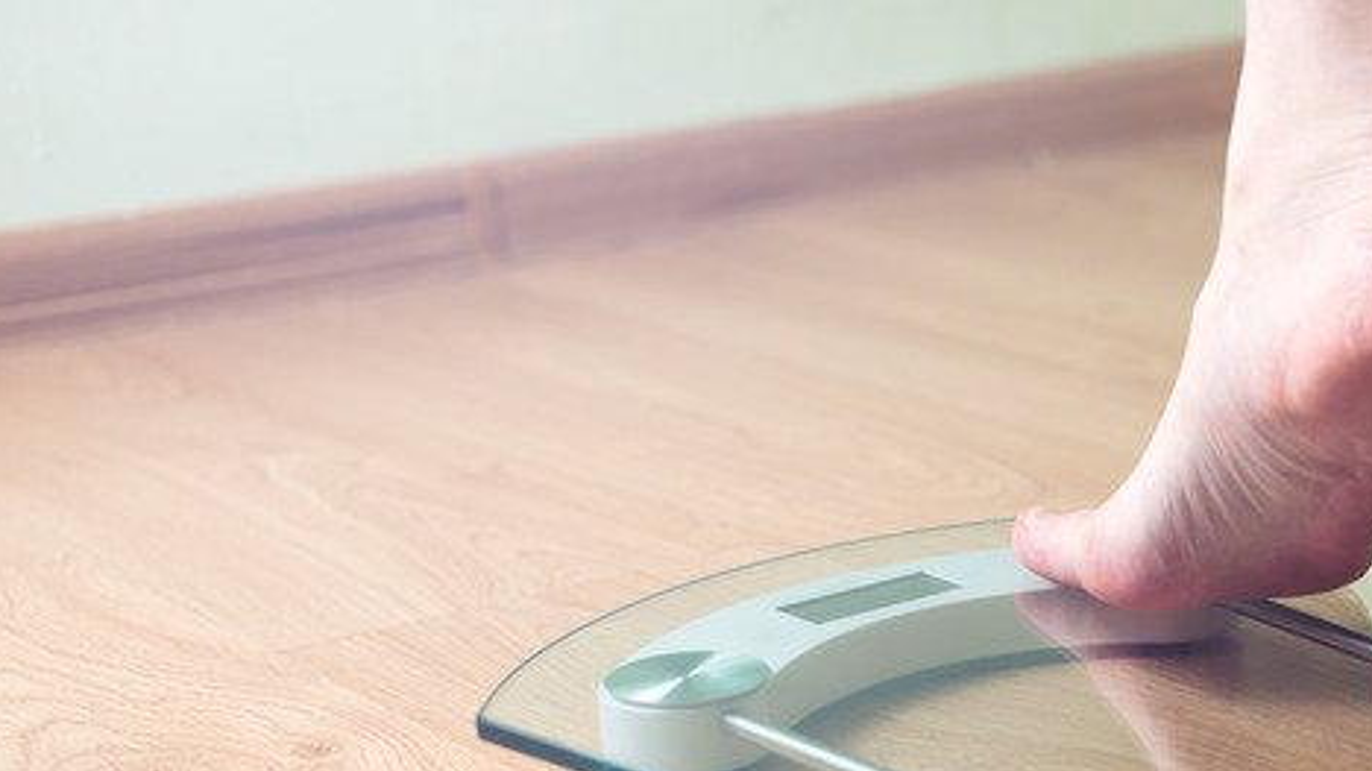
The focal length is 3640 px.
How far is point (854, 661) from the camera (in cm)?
116.3
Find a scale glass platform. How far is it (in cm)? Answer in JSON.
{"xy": [1094, 725], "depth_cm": 112.2}
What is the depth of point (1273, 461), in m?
1.142
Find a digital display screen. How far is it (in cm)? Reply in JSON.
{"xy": [869, 599], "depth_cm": 119.9}
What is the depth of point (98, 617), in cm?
130.5
